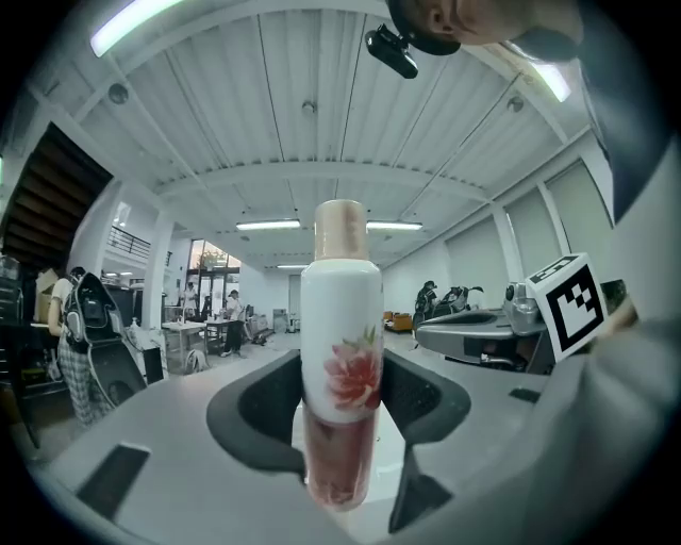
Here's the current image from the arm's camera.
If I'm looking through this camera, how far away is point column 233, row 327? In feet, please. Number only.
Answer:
10.9
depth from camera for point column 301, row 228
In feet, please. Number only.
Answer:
12.2
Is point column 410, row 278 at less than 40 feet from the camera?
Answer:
yep
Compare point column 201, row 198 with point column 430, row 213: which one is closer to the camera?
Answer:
point column 201, row 198
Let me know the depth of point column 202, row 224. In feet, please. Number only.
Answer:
9.5
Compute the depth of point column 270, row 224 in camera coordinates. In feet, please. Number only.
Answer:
9.0
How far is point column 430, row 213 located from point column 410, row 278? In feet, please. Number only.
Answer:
8.5
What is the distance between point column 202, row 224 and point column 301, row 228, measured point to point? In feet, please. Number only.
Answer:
7.6
